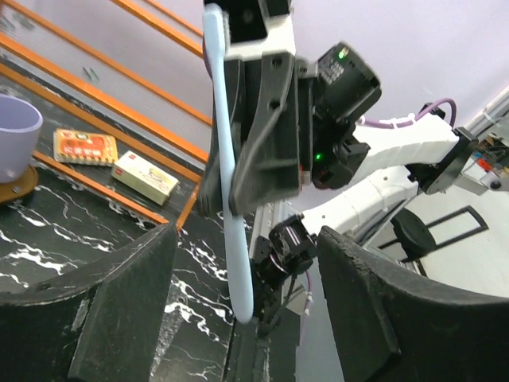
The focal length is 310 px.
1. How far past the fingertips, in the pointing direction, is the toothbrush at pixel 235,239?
About 1.0 cm
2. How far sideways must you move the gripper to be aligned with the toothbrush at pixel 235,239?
0.5 cm to the left
